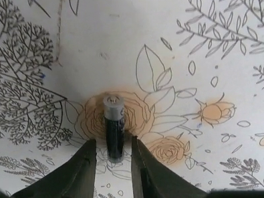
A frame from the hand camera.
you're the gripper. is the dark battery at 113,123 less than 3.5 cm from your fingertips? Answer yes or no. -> yes
